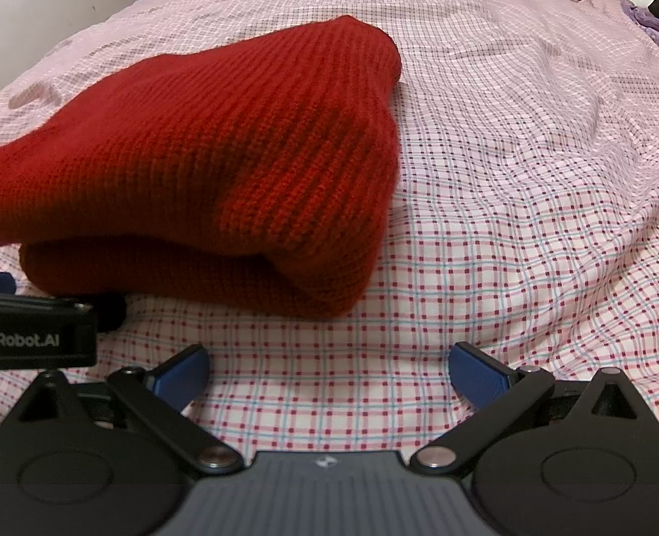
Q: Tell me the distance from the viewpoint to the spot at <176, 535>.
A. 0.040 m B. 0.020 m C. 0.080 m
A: A
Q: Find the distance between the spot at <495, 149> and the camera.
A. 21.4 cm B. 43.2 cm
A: A
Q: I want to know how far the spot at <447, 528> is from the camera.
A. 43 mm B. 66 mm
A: A
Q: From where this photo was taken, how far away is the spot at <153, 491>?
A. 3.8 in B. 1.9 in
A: B
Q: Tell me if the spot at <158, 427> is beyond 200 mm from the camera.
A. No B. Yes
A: A
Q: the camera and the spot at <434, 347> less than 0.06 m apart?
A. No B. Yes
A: A
